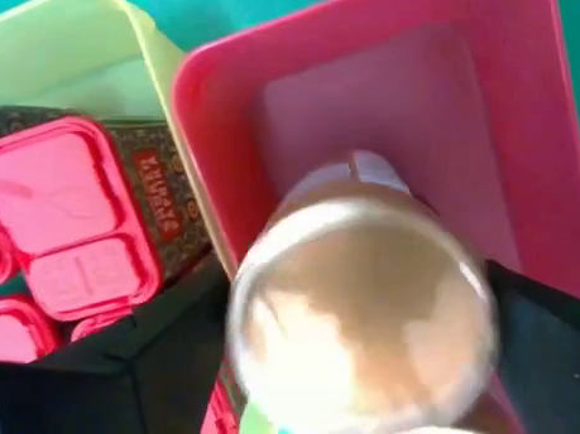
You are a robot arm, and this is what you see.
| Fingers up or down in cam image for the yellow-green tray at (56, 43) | up |
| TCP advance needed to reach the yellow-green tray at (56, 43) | 3in |
